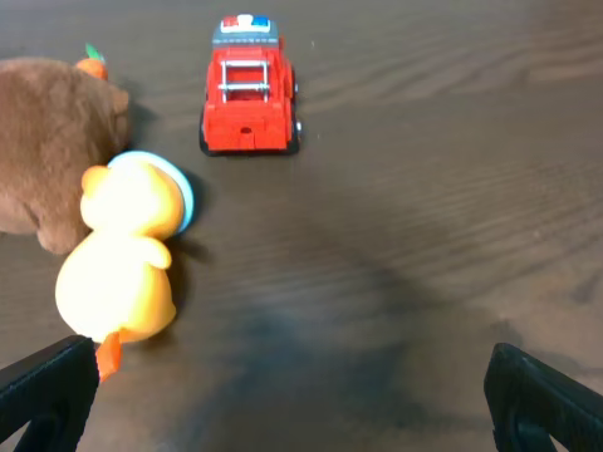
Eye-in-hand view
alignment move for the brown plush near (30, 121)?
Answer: left by 12.7 cm; up by 3.4 cm
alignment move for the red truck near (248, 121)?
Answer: left by 2.3 cm; up by 2.7 cm
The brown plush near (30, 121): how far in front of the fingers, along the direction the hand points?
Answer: 13.1 cm
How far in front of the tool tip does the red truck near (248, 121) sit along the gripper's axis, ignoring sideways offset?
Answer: 17.3 cm
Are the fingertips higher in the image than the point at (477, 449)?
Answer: yes
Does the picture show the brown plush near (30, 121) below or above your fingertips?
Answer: above
